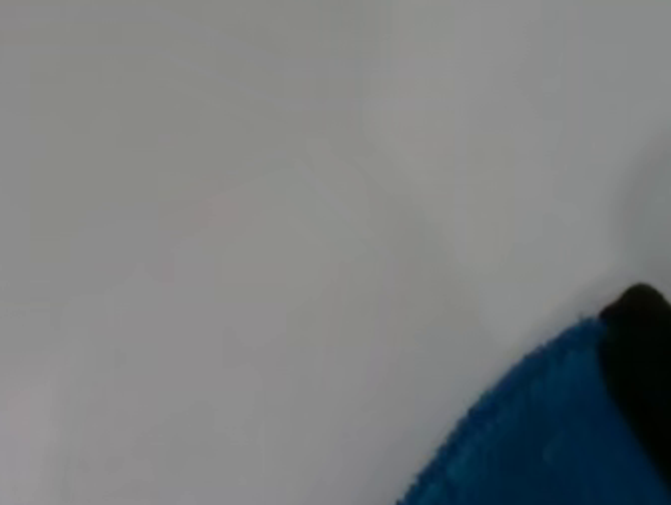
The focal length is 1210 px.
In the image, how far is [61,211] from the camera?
24.0 cm

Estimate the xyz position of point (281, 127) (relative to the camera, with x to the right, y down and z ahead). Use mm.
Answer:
(-11, -25, 243)

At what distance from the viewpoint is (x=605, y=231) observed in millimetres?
241

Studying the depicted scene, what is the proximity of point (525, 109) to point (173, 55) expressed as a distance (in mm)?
72

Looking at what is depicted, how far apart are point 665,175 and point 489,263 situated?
0.039 m

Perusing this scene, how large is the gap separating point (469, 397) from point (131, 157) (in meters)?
0.082

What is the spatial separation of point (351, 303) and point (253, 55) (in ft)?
0.178

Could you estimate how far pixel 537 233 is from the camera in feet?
0.791

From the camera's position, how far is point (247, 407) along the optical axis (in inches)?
9.29

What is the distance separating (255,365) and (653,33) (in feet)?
0.341

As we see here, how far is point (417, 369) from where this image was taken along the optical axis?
0.238 meters

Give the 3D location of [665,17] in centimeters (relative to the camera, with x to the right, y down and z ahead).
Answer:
(6.6, -4.7, 24.7)

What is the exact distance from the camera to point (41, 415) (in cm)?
23.6

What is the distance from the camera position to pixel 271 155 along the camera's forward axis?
9.52 inches

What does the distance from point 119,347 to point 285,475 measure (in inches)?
1.61

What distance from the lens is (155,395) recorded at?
236 mm

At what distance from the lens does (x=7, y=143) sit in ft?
0.790

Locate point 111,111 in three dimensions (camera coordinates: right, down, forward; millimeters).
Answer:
(-45, -28, 242)
